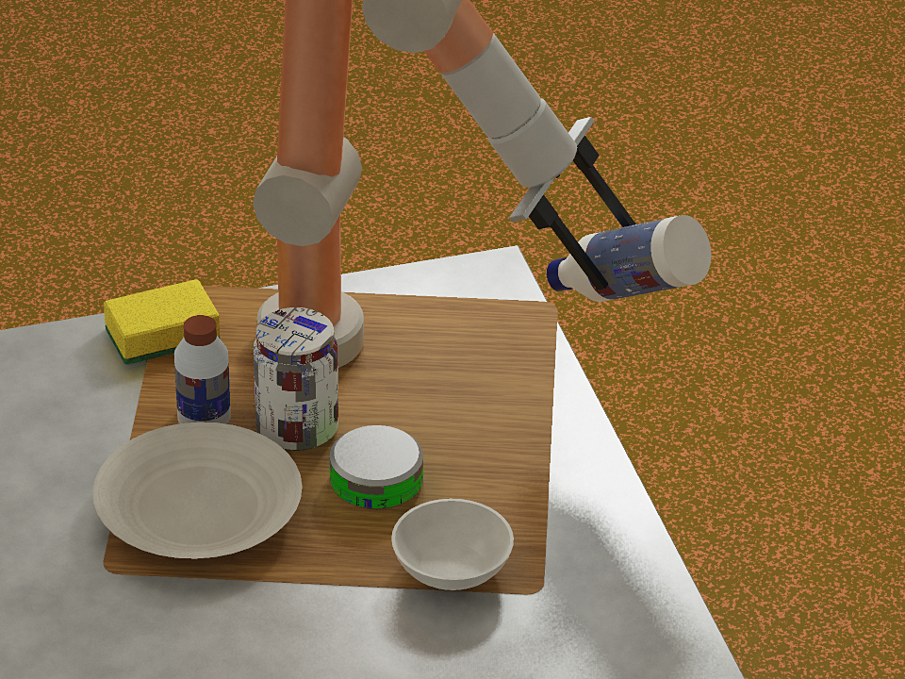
The distance of the bottle at x=638, y=259 from the jar at x=296, y=378 is about 33cm.
As far as I can tell, the can at x=376, y=467 is 277cm from the camera.
The distance between the camera and the surface at x=272, y=216 comes out to 283cm.
Relative to the camera, the bottle at x=638, y=259 sits at a depth of 274cm.
Relative to the jar at x=296, y=378, the surface at x=873, y=205 is further back by 142cm.
